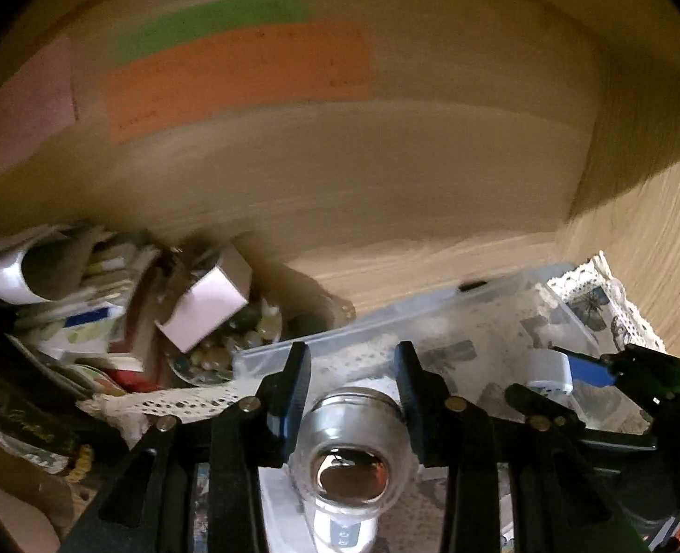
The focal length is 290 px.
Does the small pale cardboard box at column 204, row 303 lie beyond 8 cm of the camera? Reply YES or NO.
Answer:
YES
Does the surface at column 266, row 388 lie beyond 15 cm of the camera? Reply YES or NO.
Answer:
NO
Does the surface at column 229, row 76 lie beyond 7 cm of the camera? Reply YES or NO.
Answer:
YES
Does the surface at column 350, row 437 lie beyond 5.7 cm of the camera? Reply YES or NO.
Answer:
YES
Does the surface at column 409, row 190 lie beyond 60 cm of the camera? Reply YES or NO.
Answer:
NO
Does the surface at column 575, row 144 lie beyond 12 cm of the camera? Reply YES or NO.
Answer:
YES
